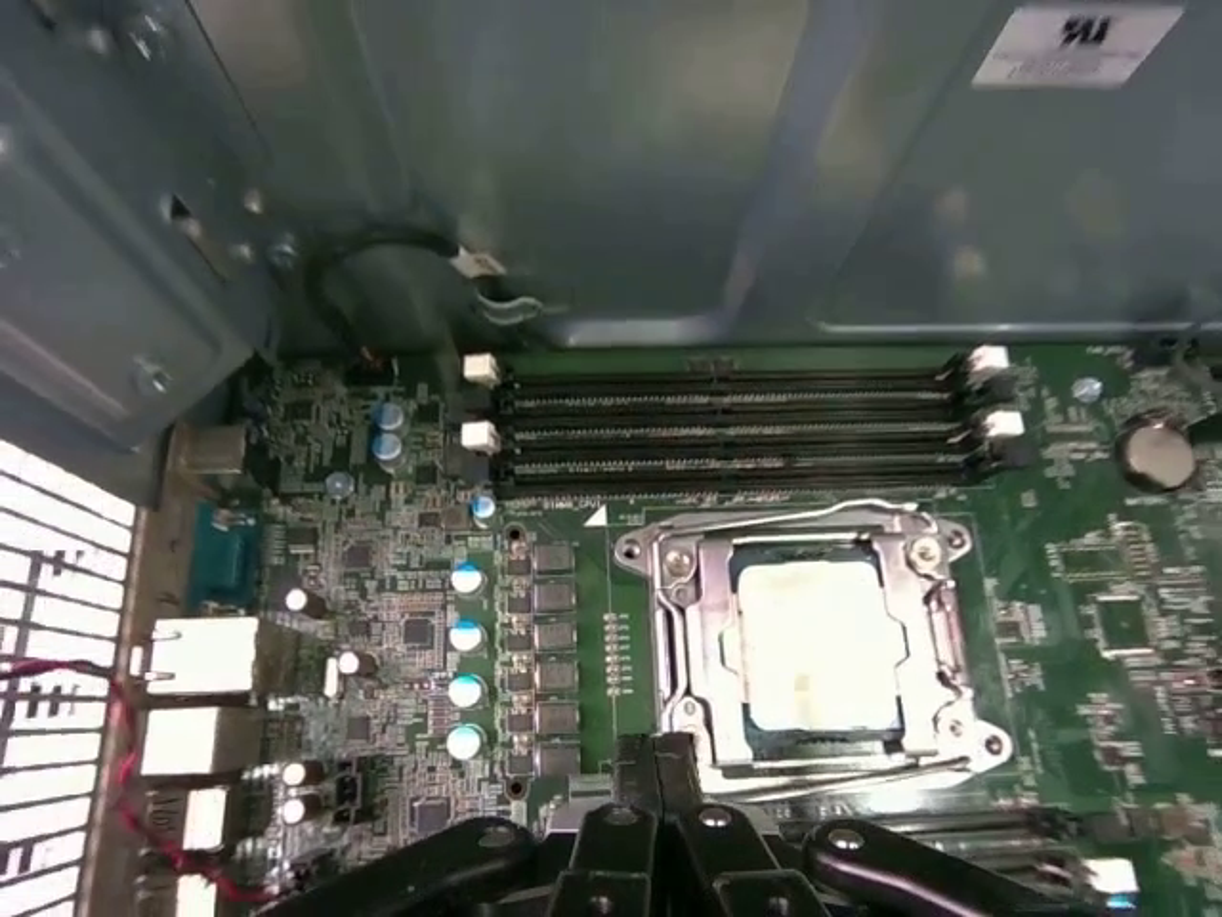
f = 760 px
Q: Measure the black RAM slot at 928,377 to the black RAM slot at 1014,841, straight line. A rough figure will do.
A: 13cm.
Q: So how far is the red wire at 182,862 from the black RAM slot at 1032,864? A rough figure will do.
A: 21cm.
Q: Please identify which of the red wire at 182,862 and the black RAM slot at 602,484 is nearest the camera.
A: The red wire.
